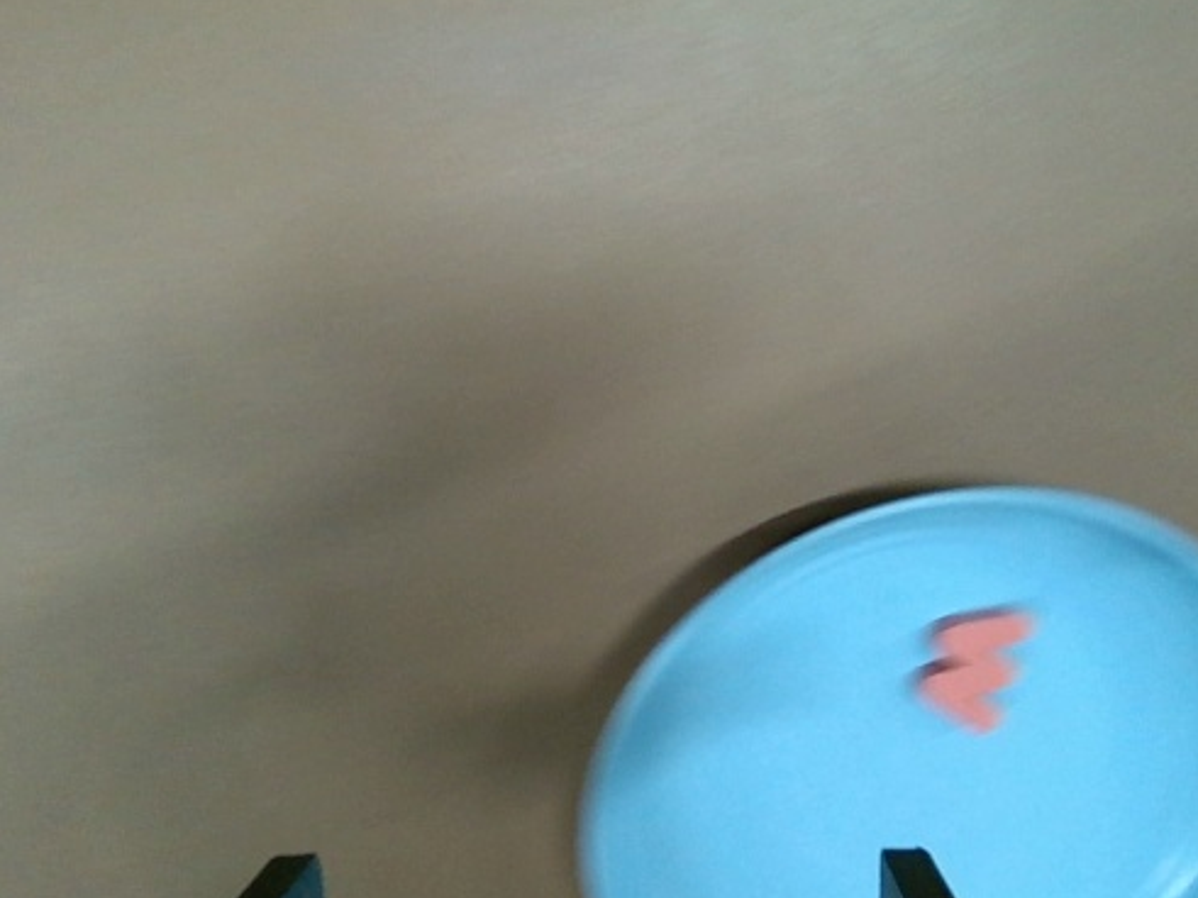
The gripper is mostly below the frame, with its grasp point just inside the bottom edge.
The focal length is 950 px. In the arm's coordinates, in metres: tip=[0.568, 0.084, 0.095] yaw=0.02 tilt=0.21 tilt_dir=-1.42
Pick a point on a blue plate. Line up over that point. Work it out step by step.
Blue plate: at (1033, 686)
Spot straight below the gripper: (612, 625)
Gap right in the image ≈ 0.117 m
Gap up in the image ≈ -0.019 m
Image right, in the arm's axes = (cos(yaw), sin(yaw)) = (cos(0.02), sin(0.02)) = (1.000, 0.020)
Image up, in the arm's axes = (-sin(yaw), cos(yaw)) = (-0.020, 1.000)
Move = gap right · image right + gap up · image up = 0.117 · (1.000, 0.020) + (-0.019) · (-0.020, 1.000) = (0.117, -0.017) m
Goal = tip + move = (0.568, 0.084) + (0.117, -0.017) = (0.685, 0.067) m
Length of the move = √(0.117² + (-0.017)²) = 0.118 m
Lined up before the move (within 0.02 m)? 0.118 ≥ 0.02, so no
